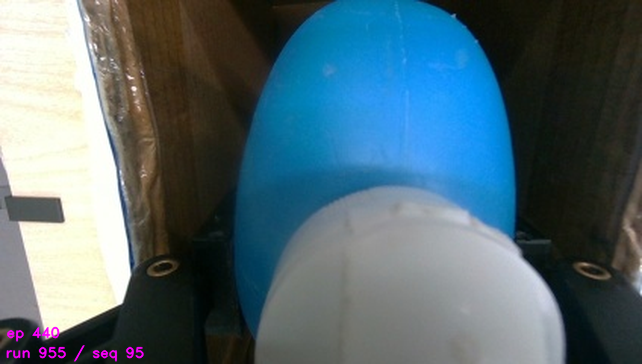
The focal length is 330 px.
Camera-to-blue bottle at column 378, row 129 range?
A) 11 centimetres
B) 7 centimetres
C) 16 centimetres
B)
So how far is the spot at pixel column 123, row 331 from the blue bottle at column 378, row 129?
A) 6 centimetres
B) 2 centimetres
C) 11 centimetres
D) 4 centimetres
A)
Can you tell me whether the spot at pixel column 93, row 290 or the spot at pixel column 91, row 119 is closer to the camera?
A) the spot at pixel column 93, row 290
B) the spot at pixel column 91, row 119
B)
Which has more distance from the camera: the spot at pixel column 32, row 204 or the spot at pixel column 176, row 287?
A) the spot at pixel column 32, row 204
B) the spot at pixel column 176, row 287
A)
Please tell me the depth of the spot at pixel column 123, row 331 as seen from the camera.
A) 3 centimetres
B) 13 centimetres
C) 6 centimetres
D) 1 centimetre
C)
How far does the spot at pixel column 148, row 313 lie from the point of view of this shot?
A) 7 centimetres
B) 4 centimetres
A)
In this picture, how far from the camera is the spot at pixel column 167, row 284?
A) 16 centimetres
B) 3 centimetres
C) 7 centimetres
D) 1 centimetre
C)
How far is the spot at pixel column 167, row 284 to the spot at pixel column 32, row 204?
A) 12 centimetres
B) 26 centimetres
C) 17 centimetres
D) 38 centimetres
B)
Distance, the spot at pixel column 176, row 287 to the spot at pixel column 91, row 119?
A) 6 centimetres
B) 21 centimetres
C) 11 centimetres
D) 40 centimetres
B)
